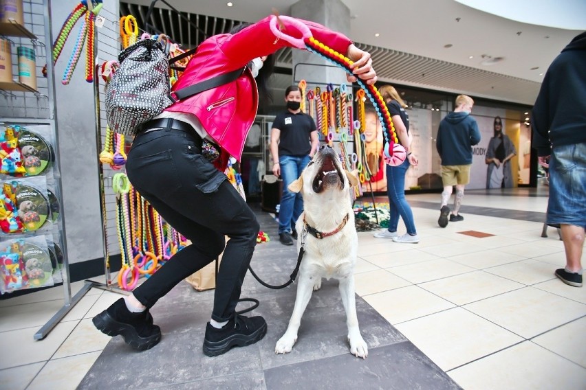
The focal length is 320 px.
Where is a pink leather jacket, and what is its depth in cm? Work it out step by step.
Location: (239, 93)
Edges: (199, 120), (301, 21)
Size in the image = sqrt((301 - 199)**2 + (120 - 21)**2) = 142 px
Actual size ~ 50.8 cm
Distance = focal length * actual size / size in the image = 320 * 50.8 / 142 = 114.5 cm
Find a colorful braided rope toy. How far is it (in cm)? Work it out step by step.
Location: (346, 63)
Edges: (285, 16), (405, 156)
Size in the image = sqrt((405 - 285)**2 + (156 - 16)**2) = 184 px
Actual size ~ 60.4 cm
Distance = focal length * actual size / size in the image = 320 * 60.4 / 184 = 105.0 cm
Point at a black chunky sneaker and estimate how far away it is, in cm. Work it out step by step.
Location: (128, 325)
Edges: (100, 313), (160, 339)
Size in the image = sqrt((160 - 100)**2 + (339 - 313)**2) = 65 px
Actual size ~ 26.9 cm
Distance = focal length * actual size / size in the image = 320 * 26.9 / 65 = 132.4 cm
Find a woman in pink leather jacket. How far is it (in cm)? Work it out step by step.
Location: (203, 185)
Edges: (154, 345), (261, 20)
Size in the image = sqrt((261 - 154)**2 + (345 - 20)**2) = 342 px
Actual size ~ 125.5 cm
Distance = focal length * actual size / size in the image = 320 * 125.5 / 342 = 117.4 cm
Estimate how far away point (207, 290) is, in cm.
192.1
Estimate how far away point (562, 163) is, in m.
1.864
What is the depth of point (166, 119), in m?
1.149
